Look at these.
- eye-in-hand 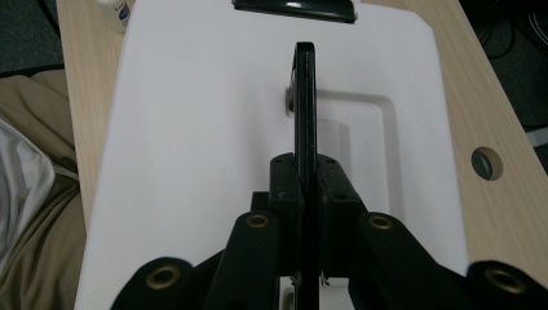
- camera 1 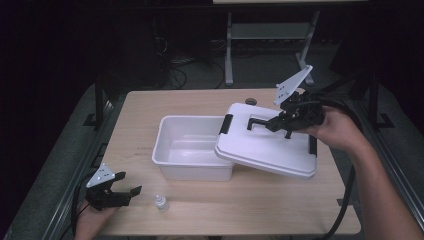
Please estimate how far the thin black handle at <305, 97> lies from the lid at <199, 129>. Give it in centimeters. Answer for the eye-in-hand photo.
8.9 cm
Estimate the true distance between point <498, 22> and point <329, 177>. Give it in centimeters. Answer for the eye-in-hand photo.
178.8 cm
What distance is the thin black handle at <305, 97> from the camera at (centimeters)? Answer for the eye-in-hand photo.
10.2 cm
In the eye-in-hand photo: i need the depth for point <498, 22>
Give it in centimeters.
135.9 cm
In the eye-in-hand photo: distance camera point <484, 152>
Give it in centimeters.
40.7 cm
